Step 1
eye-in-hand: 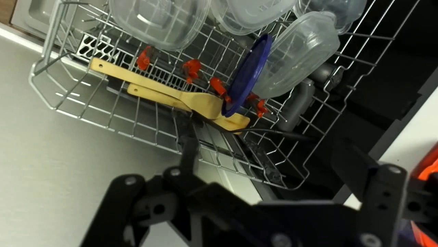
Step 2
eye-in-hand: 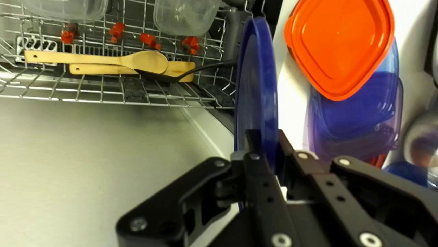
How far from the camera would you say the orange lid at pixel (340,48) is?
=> Approximately 350 mm.
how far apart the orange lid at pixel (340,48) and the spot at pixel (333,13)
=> Approximately 49 mm.
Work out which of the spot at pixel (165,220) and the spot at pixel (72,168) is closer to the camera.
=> The spot at pixel (165,220).
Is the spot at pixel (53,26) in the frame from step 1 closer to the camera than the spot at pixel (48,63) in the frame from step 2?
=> Yes.
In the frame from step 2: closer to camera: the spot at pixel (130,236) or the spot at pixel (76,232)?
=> The spot at pixel (130,236).
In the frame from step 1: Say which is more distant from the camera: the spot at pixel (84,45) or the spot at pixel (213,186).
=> The spot at pixel (84,45).
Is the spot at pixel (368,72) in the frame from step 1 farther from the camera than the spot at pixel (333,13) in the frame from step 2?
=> Yes.
